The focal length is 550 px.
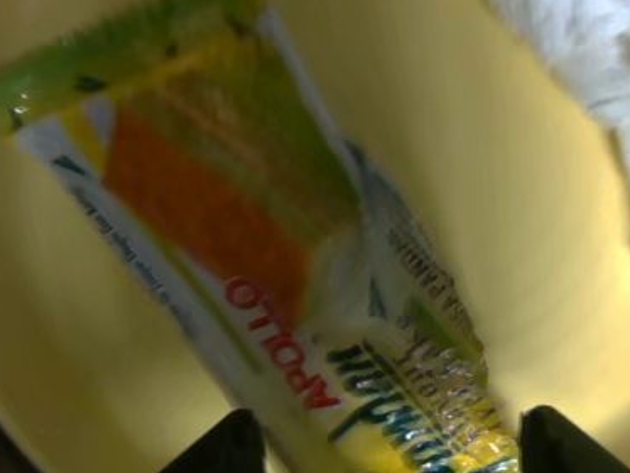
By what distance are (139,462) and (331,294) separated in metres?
0.050

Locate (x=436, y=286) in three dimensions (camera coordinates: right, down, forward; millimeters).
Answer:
(25, 10, 112)

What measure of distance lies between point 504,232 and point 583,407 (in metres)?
0.047

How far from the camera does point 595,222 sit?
11.6 cm

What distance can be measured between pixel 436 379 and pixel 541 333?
30 mm

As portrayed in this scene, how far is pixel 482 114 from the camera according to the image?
0.114 meters

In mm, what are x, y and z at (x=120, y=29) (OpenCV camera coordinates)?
(-35, -38, 106)

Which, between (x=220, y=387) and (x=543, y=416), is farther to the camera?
(x=220, y=387)

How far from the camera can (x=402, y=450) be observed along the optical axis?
0.109 m

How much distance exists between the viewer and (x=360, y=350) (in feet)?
0.354

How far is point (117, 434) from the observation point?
11.2 cm

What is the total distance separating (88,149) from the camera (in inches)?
4.28

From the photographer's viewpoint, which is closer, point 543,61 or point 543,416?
point 543,416

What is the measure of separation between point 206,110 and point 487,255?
0.066 meters

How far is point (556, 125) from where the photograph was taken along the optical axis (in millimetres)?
114

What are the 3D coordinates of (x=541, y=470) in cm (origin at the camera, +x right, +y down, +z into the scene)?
(3.0, 3.1, 6.9)

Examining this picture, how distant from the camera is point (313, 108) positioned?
10.9 cm

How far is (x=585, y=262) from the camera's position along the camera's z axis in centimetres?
11.8

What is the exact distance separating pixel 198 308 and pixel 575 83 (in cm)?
9.1

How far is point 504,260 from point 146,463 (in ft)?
0.280

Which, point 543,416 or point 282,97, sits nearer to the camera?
point 543,416
